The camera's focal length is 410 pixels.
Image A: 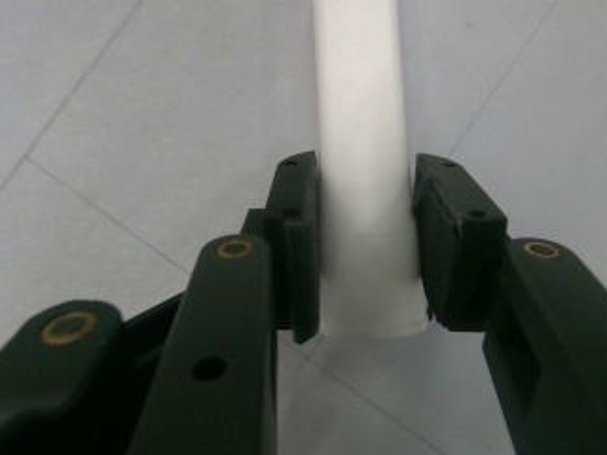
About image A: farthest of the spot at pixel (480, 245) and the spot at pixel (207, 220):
spot at pixel (207, 220)
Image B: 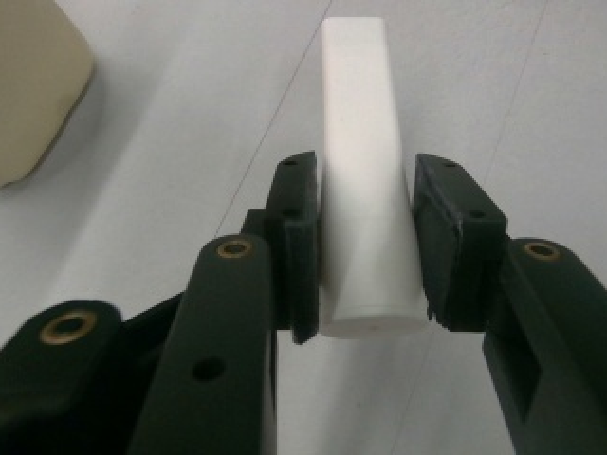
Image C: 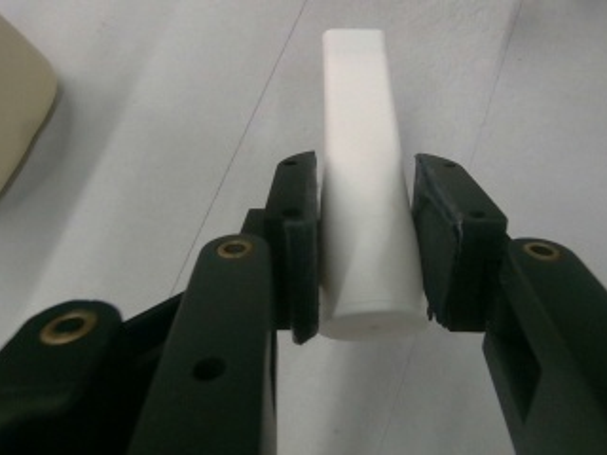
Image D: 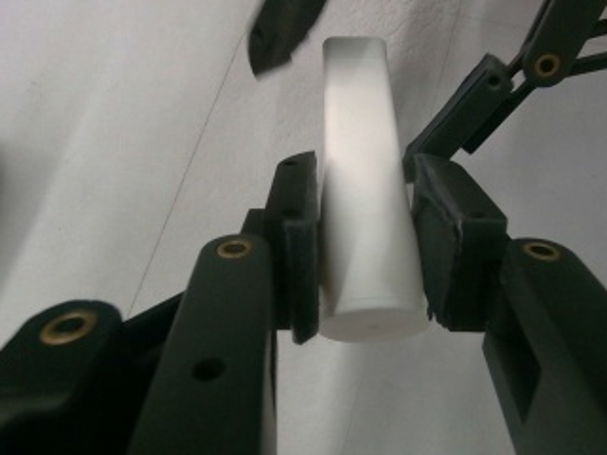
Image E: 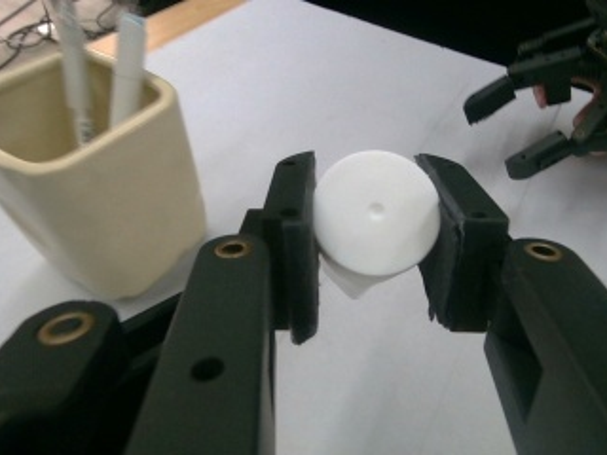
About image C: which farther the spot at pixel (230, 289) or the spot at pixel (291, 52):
spot at pixel (291, 52)
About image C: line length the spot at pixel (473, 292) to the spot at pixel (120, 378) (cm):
6.5
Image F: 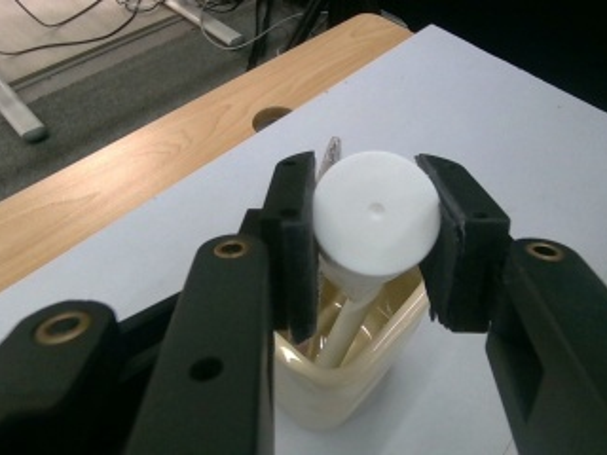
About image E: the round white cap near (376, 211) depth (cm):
9.9
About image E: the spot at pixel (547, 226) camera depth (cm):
29.4
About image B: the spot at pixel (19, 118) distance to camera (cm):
16.4
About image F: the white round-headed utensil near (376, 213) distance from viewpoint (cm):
9.8
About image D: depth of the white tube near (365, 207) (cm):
8.5
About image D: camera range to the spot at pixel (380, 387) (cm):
14.4
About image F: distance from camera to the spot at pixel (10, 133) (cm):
131.8
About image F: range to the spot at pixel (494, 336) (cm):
8.2
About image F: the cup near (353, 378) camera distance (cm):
15.1
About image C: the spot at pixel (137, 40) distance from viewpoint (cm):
19.5
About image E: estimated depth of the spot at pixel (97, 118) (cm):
23.8
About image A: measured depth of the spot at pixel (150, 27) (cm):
11.4
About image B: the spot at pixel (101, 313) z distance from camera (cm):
6.7
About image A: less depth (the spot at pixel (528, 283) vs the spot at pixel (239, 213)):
spot at pixel (528, 283)
